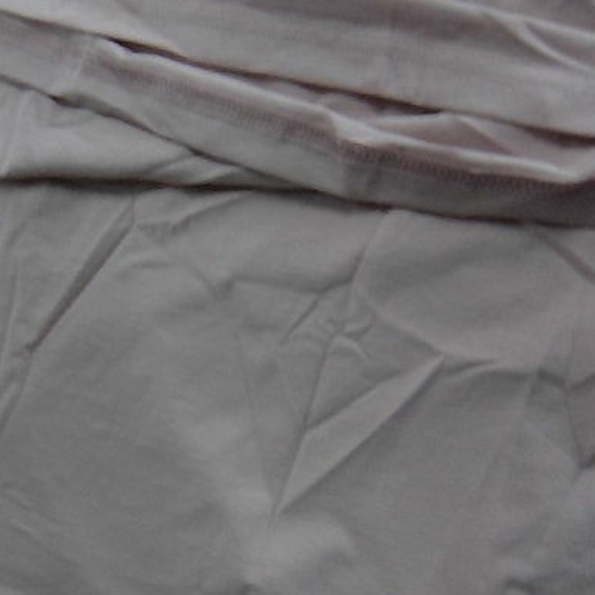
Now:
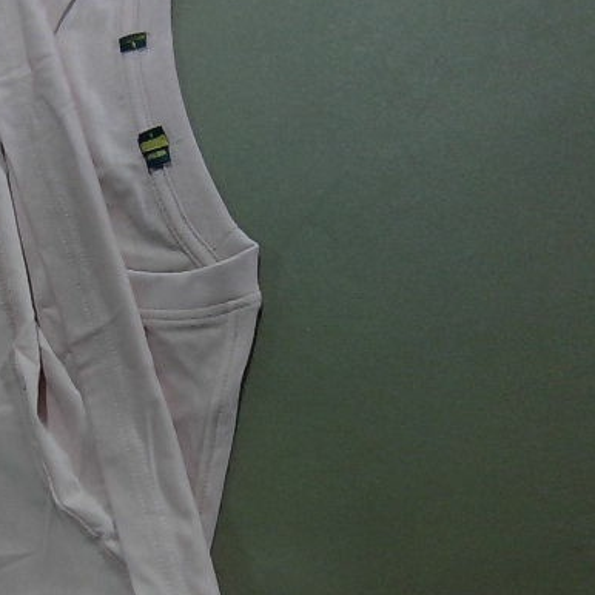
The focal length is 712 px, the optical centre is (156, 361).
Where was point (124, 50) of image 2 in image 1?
out of view
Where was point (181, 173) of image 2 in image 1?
out of view
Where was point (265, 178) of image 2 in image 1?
out of view
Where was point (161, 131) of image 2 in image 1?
out of view
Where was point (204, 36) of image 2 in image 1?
out of view
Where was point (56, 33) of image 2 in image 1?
out of view
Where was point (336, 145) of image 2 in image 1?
out of view
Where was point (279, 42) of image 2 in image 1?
out of view
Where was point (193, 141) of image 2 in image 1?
out of view
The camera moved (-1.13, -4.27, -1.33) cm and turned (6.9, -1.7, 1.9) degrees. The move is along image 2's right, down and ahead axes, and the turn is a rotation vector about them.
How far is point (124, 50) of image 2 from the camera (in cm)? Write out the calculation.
Same point in image 1: out of view, so can't triangulate
Estimated depth ≈ 31.5 cm
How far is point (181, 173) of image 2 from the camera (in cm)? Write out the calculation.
Same point in image 1: out of view, so can't triangulate
Estimated depth ≈ 30.3 cm
